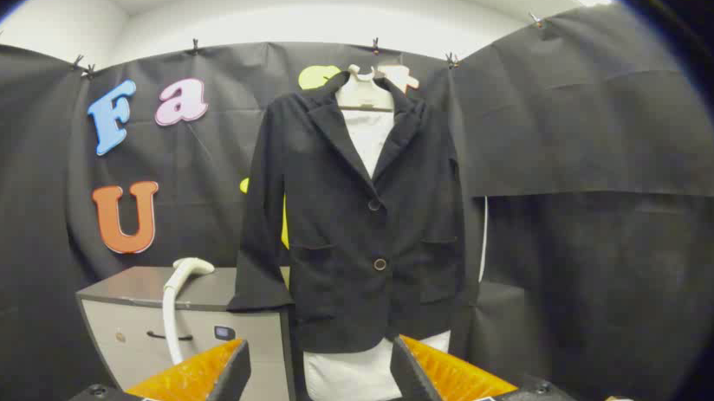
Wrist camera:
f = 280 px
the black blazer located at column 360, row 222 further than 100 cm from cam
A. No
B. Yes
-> A.
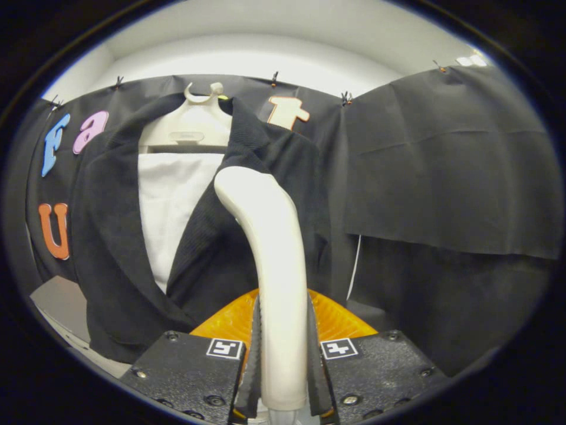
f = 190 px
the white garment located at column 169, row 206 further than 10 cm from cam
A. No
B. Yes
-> B.
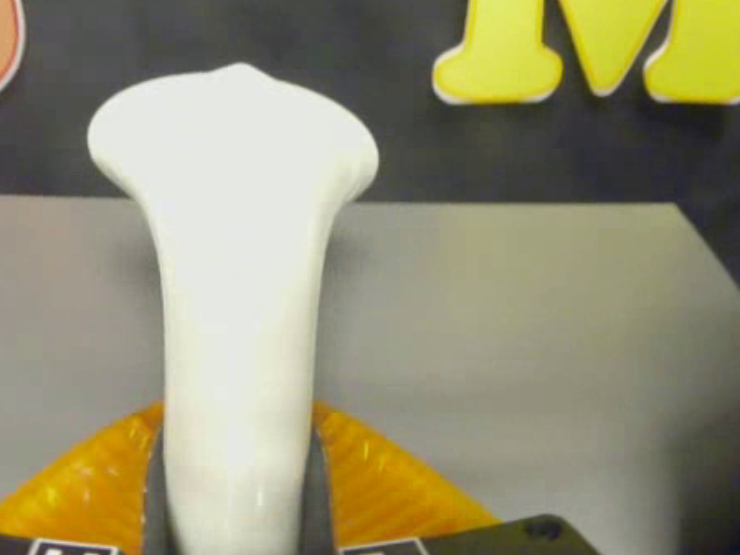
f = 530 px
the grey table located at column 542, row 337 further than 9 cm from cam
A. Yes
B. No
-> A.
